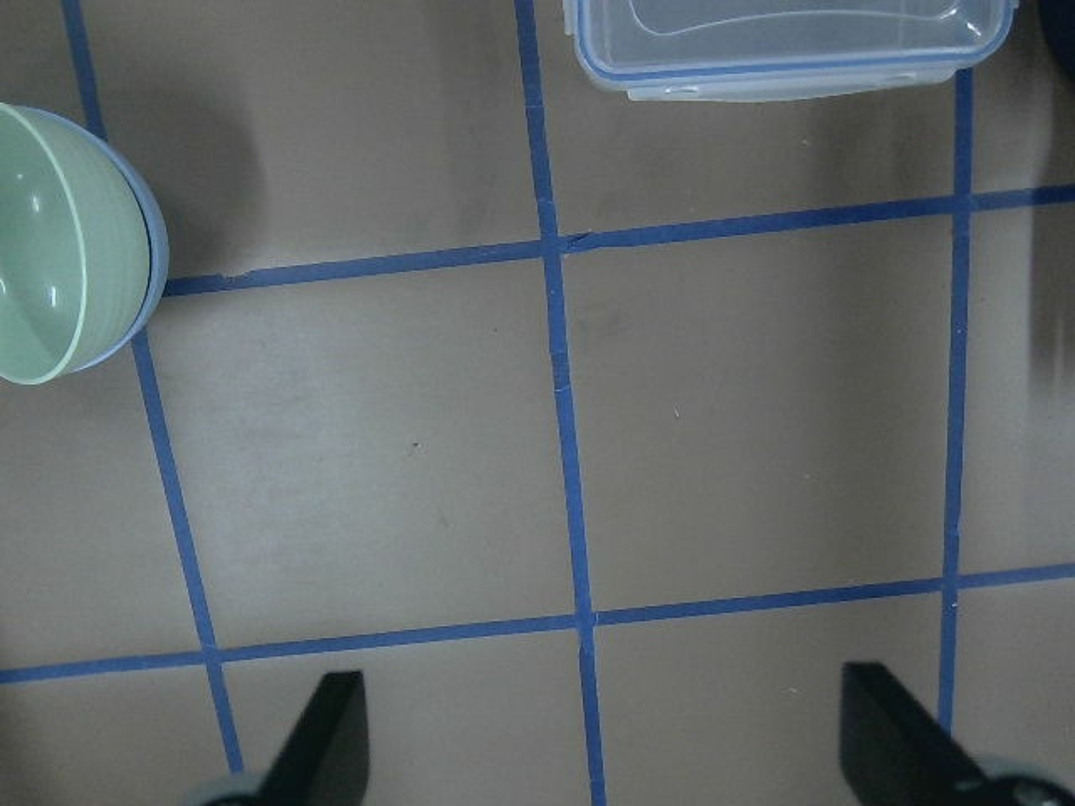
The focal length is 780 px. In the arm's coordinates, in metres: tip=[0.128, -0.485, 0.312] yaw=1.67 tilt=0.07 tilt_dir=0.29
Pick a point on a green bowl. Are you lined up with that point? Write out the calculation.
Green bowl: at (57, 225)
Where the gripper would land: (557, 409)
Offset right in the image ~ -0.273 m
Offset up in the image ~ 0.115 m
Image right, in the arm's axes = (cos(yaw), sin(yaw)) = (cos(1.67), sin(1.67)) = (-0.099, 0.995)
Image up, in the arm's axes = (-sin(yaw), cos(yaw)) = (-0.995, -0.099)
Move = offset right * image right + offset up * image up = -0.273 * (-0.099, 0.995) + 0.115 * (-0.995, -0.099) = (-0.087, -0.283) m
Goal = tip + move = (0.128, -0.485) + (-0.087, -0.283) = (0.041, -0.768) m
Length of the move = sqrt((-0.087)**2 + (-0.283)**2) = 0.296 m
Lined up (within 0.02 m)? 0.296 >= 0.02, so no
